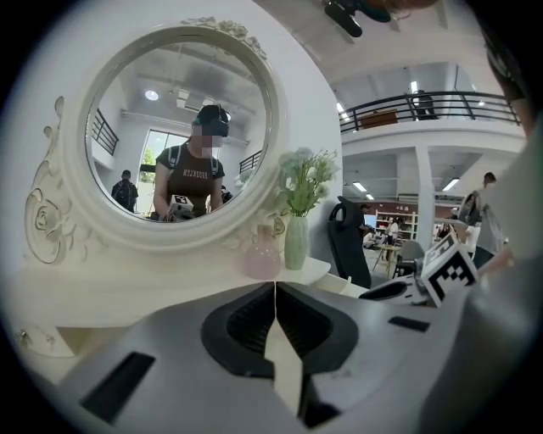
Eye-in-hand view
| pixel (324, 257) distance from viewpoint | 67 cm |
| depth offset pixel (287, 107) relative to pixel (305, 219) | 5 cm |
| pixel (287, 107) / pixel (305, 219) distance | 36 cm |
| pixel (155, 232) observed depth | 17 cm |
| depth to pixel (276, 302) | 10 cm |
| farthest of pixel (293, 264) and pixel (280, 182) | pixel (280, 182) |
